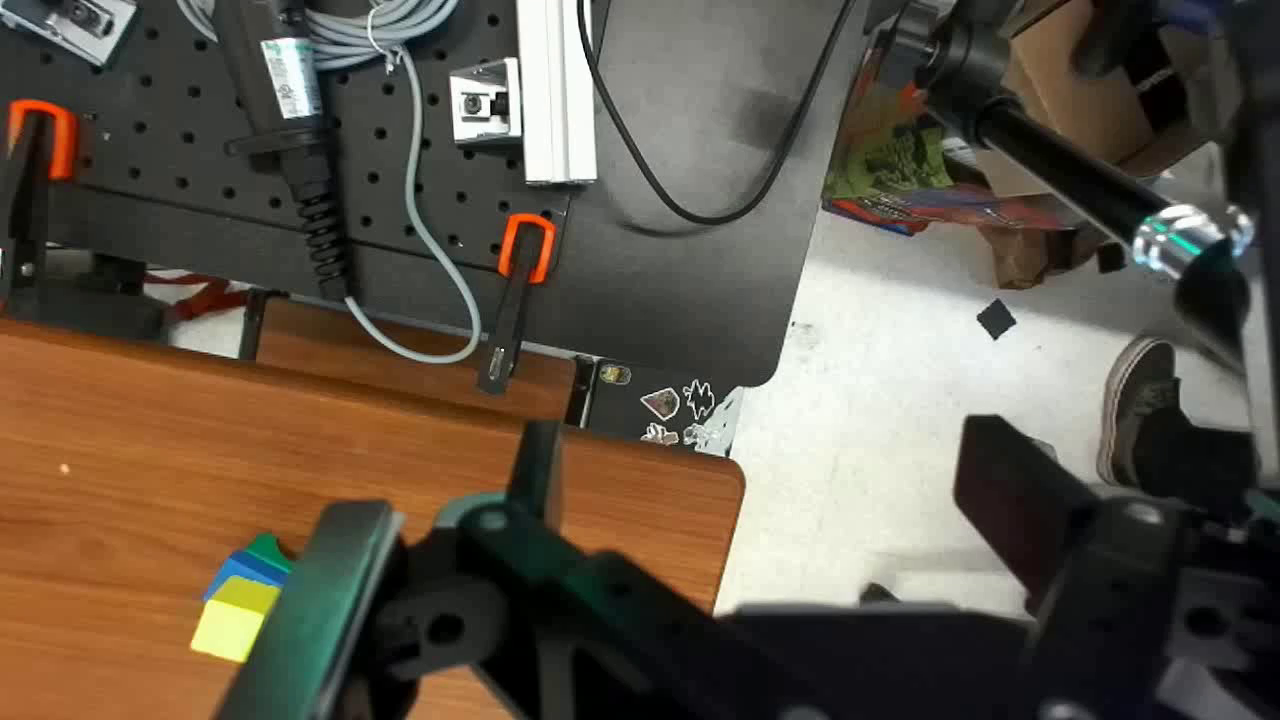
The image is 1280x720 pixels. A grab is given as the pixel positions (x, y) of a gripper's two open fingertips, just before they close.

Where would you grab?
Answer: [[486, 292], [547, 313]]

